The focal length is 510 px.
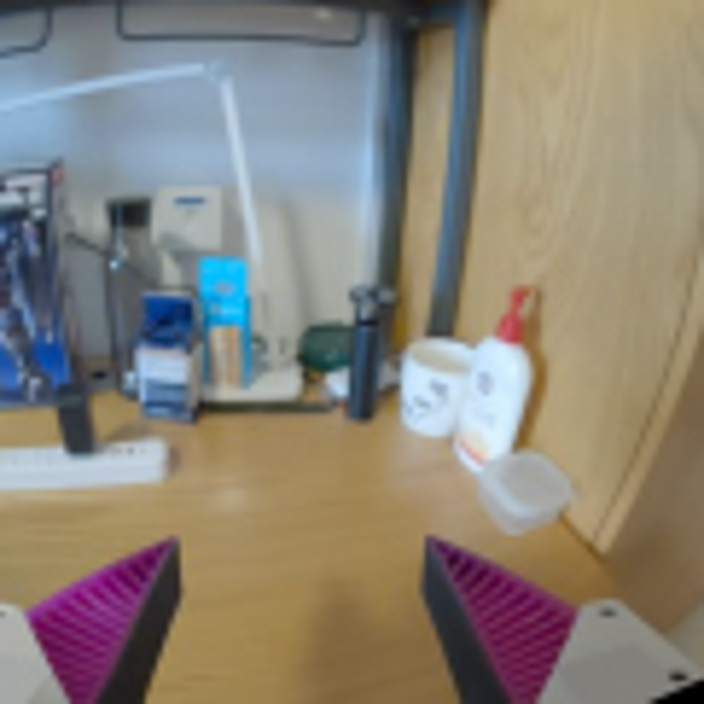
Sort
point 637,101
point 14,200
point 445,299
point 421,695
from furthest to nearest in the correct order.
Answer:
point 445,299
point 14,200
point 637,101
point 421,695

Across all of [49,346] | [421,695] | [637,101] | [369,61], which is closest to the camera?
[421,695]

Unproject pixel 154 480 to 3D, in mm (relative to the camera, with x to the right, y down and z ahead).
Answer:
(-198, 131, 478)

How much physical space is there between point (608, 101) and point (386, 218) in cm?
43.4

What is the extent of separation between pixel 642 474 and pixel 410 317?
469 millimetres

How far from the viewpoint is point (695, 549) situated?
0.530 metres

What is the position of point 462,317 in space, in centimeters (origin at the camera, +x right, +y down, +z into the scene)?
(14.3, -4.5, 64.5)

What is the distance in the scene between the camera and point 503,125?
510mm

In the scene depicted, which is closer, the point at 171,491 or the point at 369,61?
the point at 171,491

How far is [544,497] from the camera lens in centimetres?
45.6

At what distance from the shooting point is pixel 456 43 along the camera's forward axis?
500 millimetres

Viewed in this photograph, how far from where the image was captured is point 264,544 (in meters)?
0.425

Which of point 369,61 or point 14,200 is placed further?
point 369,61

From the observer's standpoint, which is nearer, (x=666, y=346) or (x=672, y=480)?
(x=666, y=346)

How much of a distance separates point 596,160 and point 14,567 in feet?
2.059

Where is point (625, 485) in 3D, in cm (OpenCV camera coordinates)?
(25.3, 12.0, 40.4)

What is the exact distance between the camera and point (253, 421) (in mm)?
599

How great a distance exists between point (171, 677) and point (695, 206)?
514mm

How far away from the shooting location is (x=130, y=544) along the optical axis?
39.7 cm

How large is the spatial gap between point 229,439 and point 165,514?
0.139m

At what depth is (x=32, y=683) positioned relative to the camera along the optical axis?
0.211 feet

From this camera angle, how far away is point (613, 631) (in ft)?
0.293

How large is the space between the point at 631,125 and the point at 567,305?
0.615 feet
